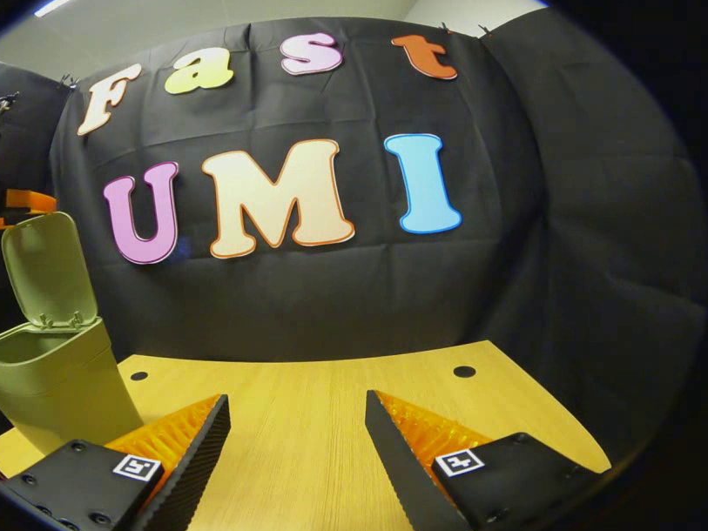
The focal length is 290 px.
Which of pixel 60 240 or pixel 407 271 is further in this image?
pixel 407 271

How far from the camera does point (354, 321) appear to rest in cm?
74.4

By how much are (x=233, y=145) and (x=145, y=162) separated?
11.28 inches

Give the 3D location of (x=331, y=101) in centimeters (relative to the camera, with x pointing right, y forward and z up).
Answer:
(-3.8, 68.0, 54.6)

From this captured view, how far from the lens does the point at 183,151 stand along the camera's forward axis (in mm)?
612

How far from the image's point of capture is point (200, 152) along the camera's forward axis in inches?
24.57

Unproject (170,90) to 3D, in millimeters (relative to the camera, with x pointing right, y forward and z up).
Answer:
(-551, 577, 670)

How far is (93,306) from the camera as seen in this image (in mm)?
267

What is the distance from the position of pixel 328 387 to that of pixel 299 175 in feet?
2.008

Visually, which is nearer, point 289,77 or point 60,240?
point 60,240

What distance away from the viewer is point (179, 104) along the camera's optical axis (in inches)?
23.20

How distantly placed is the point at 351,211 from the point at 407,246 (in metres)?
0.180

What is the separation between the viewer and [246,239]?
680 millimetres

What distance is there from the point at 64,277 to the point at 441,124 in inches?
38.91

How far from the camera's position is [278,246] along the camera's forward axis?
2.287 ft

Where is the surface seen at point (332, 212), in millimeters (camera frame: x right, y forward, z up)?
(-53, 704, 155)

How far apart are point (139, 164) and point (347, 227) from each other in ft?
2.180

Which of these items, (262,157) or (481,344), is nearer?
(262,157)

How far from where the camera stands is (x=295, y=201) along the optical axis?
2.267 ft

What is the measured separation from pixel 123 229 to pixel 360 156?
2.435 ft

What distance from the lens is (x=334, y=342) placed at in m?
0.747
